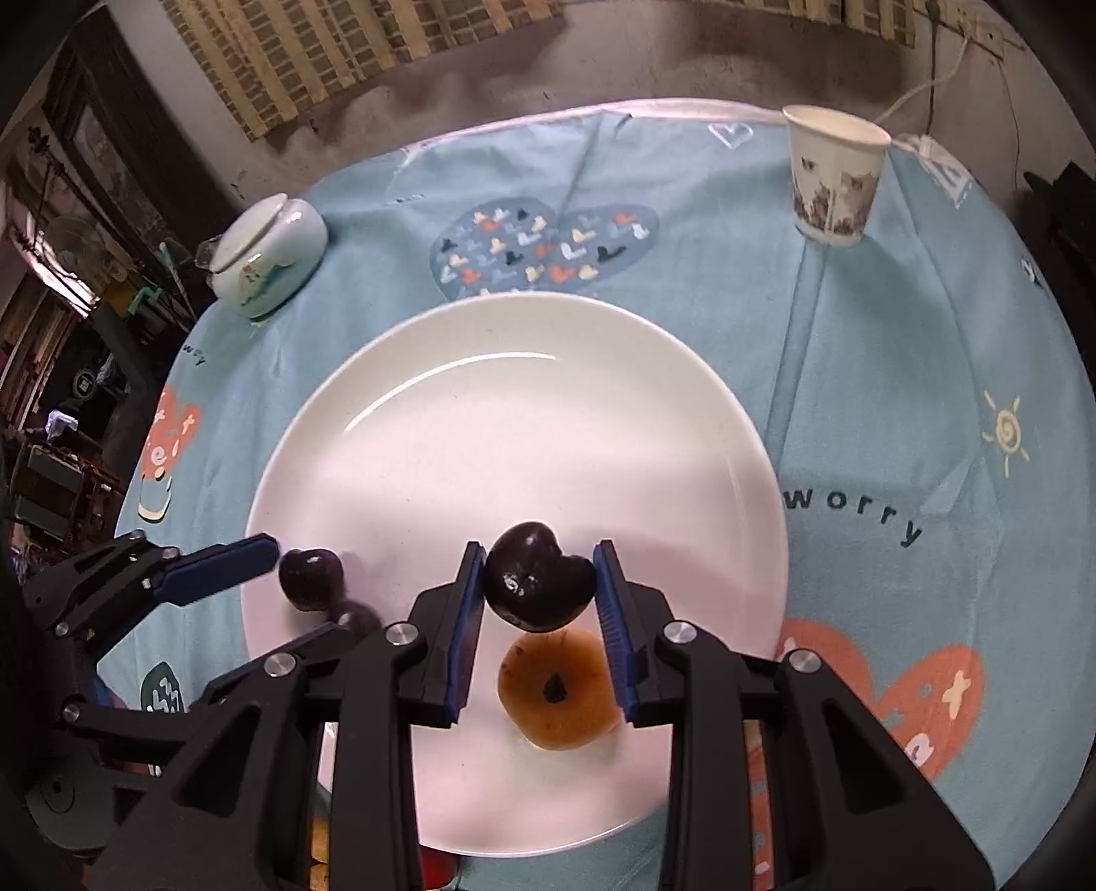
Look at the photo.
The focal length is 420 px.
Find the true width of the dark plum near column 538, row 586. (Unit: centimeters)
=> About 3.2 cm, judging by the image.
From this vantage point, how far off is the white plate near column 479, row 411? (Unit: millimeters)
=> The white plate near column 479, row 411 sits about 209 mm away.
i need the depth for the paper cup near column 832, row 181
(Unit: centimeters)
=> Looks like 16.4 cm.
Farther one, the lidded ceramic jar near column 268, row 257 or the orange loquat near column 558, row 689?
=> The lidded ceramic jar, I'd say.
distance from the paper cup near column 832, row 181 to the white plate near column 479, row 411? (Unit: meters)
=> Somewhere around 0.246 m.
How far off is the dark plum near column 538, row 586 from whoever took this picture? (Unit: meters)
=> That's 0.109 m.
